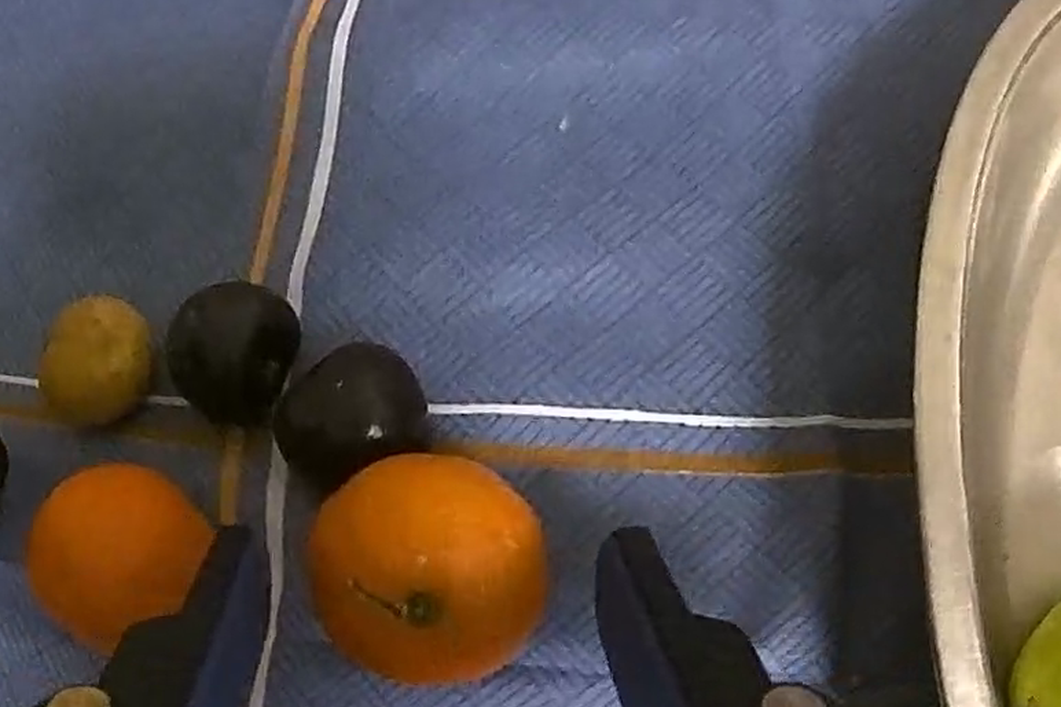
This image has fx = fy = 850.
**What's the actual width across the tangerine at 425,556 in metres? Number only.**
0.035

